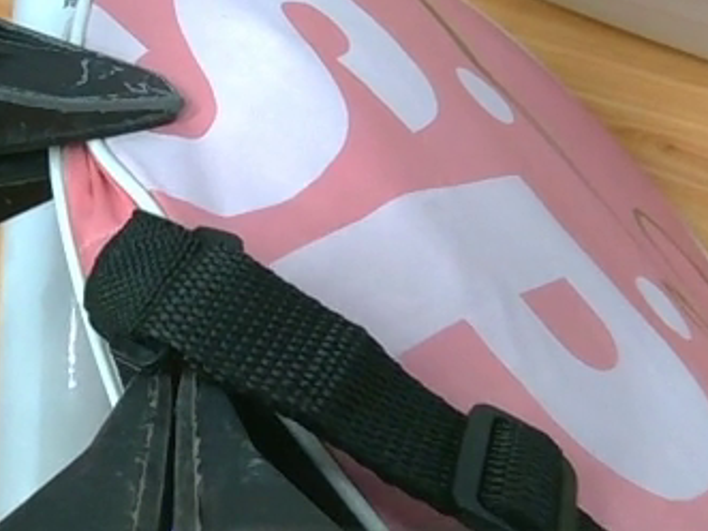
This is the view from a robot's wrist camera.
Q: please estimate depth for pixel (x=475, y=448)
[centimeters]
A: 15.0 cm.
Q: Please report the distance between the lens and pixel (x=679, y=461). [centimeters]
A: 19.7 cm.
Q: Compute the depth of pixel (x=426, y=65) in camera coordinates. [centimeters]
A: 23.6 cm.
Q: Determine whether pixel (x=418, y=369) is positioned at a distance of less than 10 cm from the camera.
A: No.
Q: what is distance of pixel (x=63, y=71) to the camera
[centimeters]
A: 18.4 cm.
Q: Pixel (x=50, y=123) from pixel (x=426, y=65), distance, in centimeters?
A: 10.2 cm.
